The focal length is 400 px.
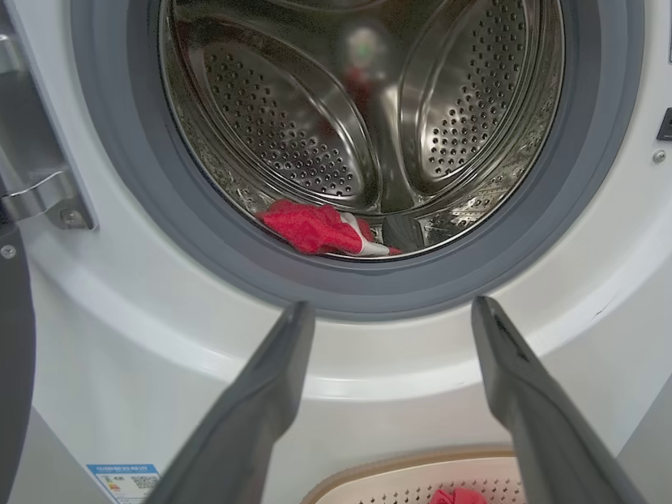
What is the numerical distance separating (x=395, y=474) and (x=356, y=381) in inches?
4.35

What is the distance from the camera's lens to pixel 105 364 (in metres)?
0.32

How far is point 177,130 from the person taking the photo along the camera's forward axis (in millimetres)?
280

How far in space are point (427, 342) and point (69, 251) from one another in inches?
10.40

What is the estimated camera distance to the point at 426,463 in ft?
1.23

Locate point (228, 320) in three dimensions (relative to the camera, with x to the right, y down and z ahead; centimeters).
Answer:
(-7.9, 5.2, 31.8)

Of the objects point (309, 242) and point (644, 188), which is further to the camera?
point (309, 242)

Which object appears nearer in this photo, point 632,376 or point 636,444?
point 632,376

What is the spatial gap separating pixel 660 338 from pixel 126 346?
42.5 cm

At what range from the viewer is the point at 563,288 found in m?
0.29

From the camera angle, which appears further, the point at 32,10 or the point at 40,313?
the point at 40,313

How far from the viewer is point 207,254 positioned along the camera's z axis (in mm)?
284

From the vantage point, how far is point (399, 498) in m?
0.39

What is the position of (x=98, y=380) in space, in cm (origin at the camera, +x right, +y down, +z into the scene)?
(-17.8, 9.7, 33.1)

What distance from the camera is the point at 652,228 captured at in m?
0.25

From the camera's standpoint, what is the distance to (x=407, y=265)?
32.9 centimetres

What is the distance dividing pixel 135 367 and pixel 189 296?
7.0 cm

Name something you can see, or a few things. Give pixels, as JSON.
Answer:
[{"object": "perforated steel drum", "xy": [276, 119]}]
